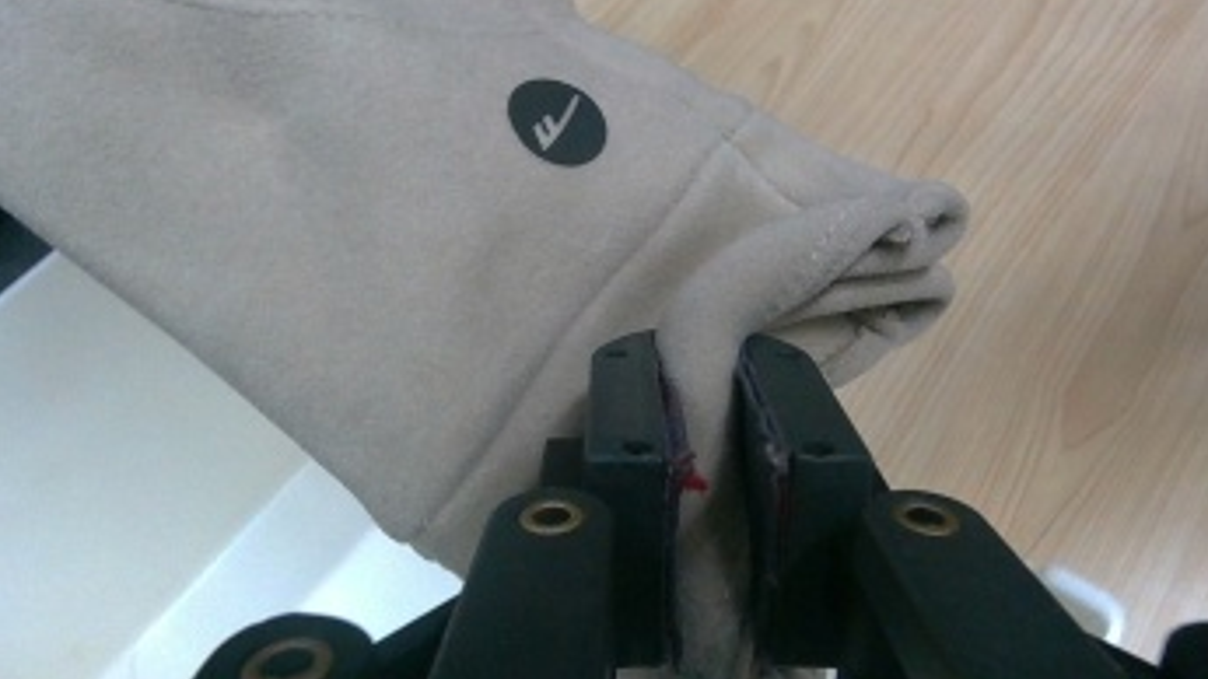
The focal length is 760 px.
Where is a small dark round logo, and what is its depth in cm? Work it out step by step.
Location: (558, 120)
Opposite edges: (512, 124), (604, 124)
Size in pixels = 604 − 512 = 92 px
Actual size ≈ 1.6 cm
Depth = focal length × actual size / size in pixels = 760 × 1.6 / 92 = 13.2 cm
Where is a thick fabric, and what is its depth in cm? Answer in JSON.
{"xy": [229, 117], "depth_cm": 11.9}
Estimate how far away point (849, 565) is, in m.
0.08
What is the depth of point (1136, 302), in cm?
31.7
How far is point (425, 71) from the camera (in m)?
0.13
